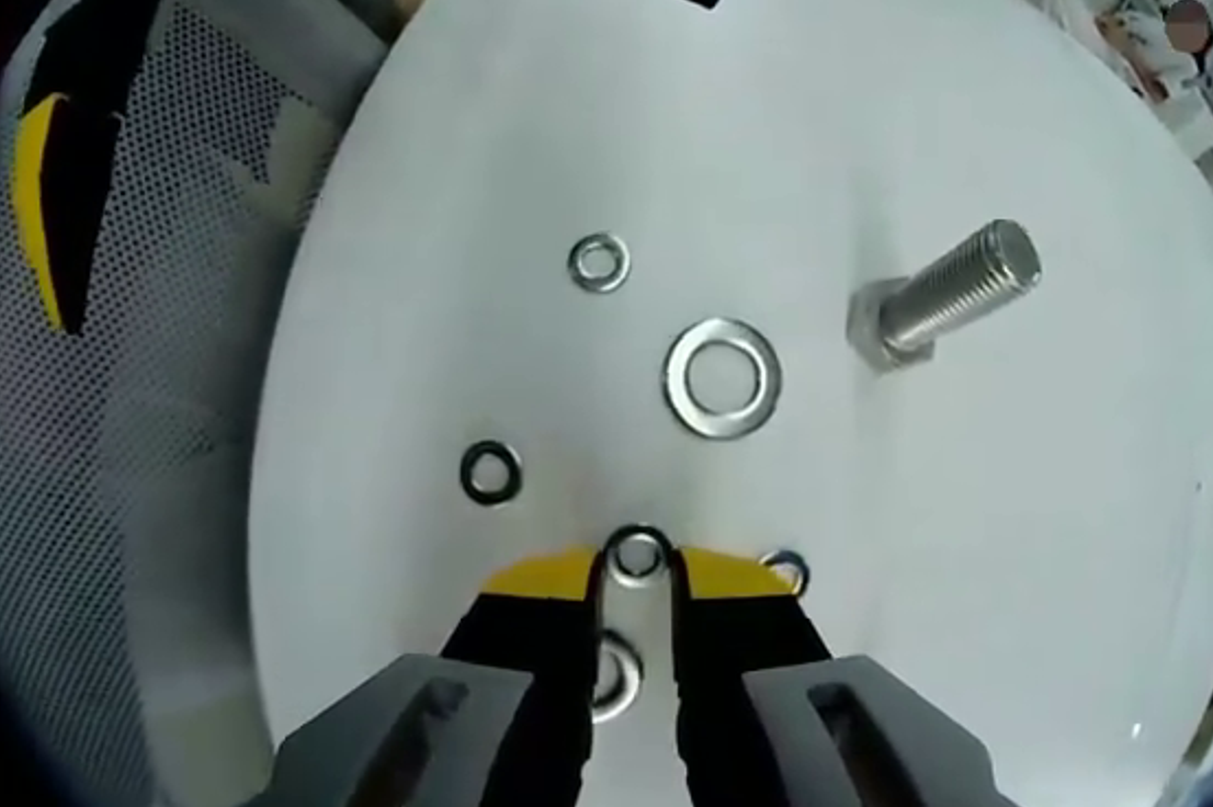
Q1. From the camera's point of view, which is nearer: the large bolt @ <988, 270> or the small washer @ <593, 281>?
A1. The large bolt

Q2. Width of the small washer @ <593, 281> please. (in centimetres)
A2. Around 1.9 cm

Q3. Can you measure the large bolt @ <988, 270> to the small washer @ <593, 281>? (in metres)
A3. Around 0.111 m

